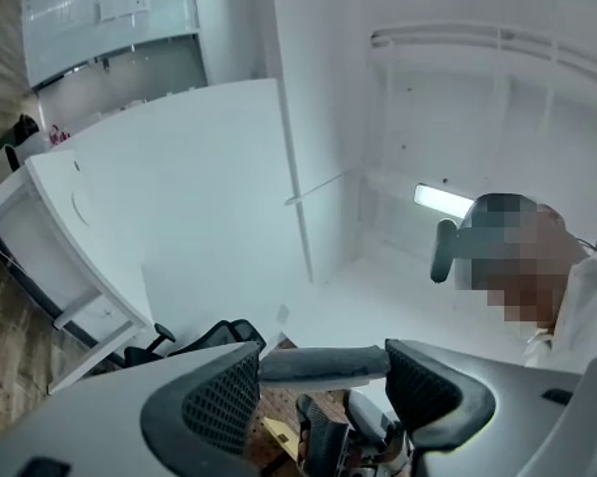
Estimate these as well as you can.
Operator: Which one is less deep in the scene, the point at (372, 106) or the point at (268, 144)?
Robot: The point at (268, 144)
Operator: Now find how far the point at (221, 106) is from the point at (261, 307). No need to be exact.
Robot: 7 feet
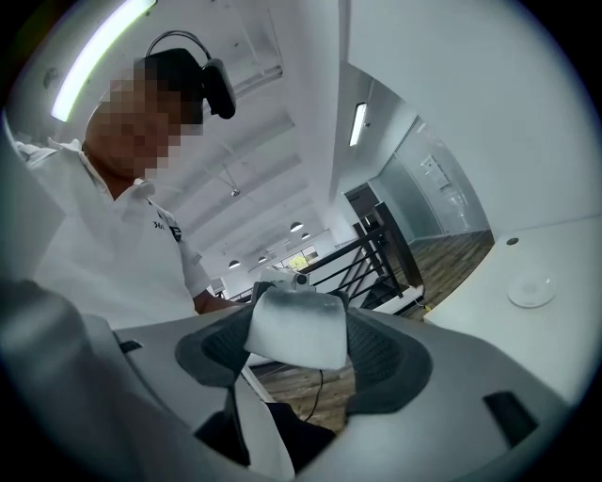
Operator: Which one is less deep in the scene, the point at (403, 279) or the point at (298, 180)?
Robot: The point at (403, 279)
Operator: Now find how far the point at (298, 180) is from the point at (403, 279). No need to be exact.
Robot: 14 feet
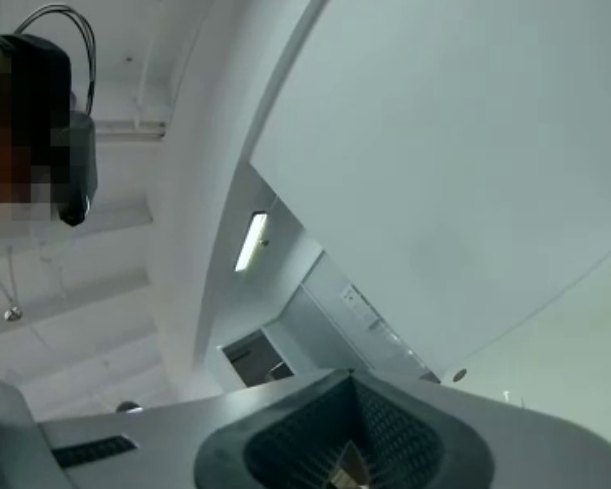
Operator: Which one is less deep in the scene, the point at (147, 135) or the point at (173, 60)?
Robot: The point at (173, 60)
Operator: Now find how far the point at (496, 270) is from the point at (147, 135). No need to be exact.
Robot: 9 feet
